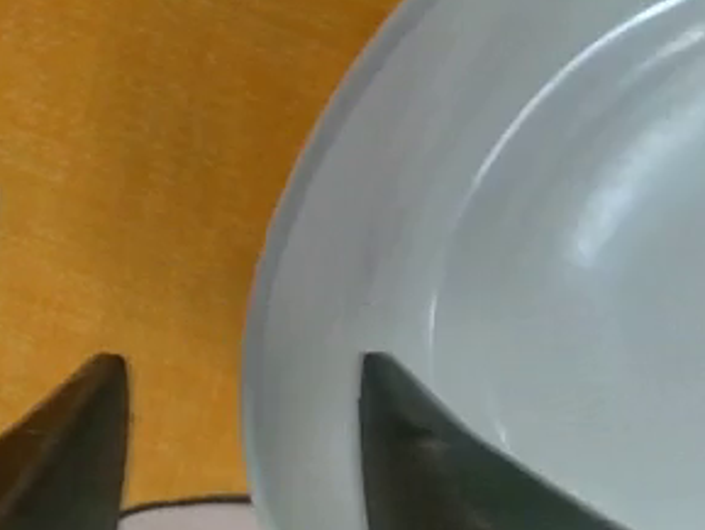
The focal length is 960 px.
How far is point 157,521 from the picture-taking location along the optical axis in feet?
0.642

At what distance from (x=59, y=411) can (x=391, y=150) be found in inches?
2.52

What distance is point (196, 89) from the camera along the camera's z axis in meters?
0.149

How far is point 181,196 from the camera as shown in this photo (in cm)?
15.8

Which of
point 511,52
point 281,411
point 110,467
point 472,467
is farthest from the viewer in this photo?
point 281,411

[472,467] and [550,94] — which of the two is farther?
[550,94]

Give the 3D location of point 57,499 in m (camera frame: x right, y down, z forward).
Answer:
(-0.028, 0.022, 0.090)

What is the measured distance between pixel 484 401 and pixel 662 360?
3.1 cm

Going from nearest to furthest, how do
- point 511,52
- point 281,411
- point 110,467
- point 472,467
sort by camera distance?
point 472,467 < point 110,467 < point 511,52 < point 281,411

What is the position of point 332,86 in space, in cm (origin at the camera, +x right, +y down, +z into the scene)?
(-0.3, -2.8, 14.8)

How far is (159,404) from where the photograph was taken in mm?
180

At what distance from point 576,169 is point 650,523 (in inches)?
2.95

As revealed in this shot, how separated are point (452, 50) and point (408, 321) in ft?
0.155

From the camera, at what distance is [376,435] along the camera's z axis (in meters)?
0.121

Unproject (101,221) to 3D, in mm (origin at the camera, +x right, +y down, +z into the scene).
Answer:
(-43, -7, 160)

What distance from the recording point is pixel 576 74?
5.62 inches

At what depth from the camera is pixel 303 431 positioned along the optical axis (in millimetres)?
166

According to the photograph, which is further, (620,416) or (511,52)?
(620,416)

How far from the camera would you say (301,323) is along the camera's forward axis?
15.9 cm

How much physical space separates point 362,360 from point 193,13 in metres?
0.058

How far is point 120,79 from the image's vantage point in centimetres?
14.8

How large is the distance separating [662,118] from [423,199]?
1.47 inches

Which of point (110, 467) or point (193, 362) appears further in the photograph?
point (193, 362)
